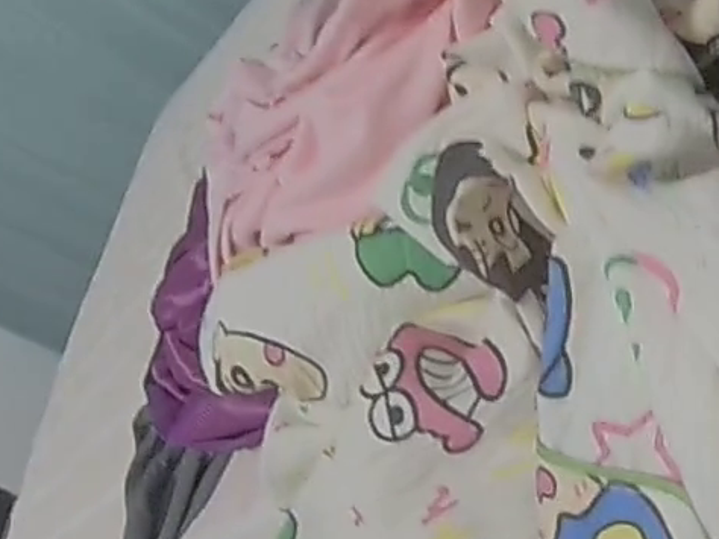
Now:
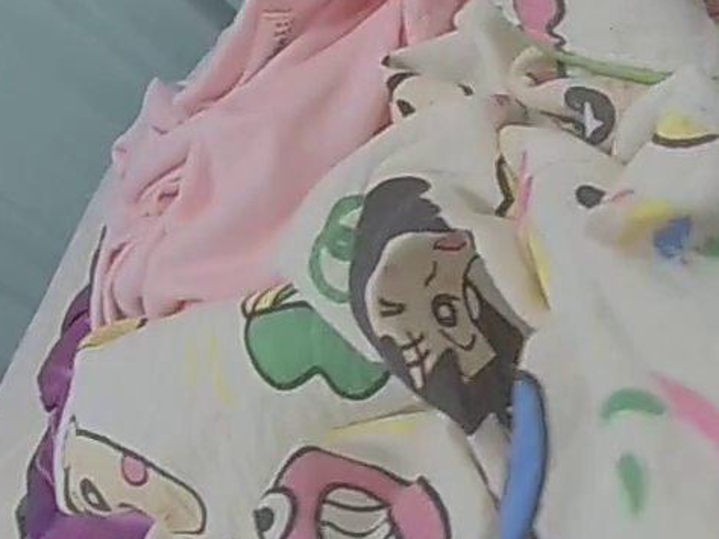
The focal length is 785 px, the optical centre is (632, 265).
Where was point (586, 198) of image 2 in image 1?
[585, 152]
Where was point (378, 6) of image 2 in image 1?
[433, 11]
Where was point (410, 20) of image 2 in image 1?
[458, 24]
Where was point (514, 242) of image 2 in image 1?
[541, 181]
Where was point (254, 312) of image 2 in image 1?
[360, 235]
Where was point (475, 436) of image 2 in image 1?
[521, 304]
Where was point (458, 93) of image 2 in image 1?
[498, 79]
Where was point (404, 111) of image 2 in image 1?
[460, 92]
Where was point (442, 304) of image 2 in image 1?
[495, 222]
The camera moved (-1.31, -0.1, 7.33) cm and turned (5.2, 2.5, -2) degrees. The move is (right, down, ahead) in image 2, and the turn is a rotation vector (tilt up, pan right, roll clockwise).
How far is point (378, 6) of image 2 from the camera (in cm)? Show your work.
Match in image 1: (433, 11)
Lens distortion: too large to triangulate
Depth by eye ≈ 17.4 cm
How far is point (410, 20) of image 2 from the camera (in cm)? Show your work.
Match in image 1: (458, 24)
Lens distortion: too large to triangulate
Depth by eye ≈ 15.7 cm
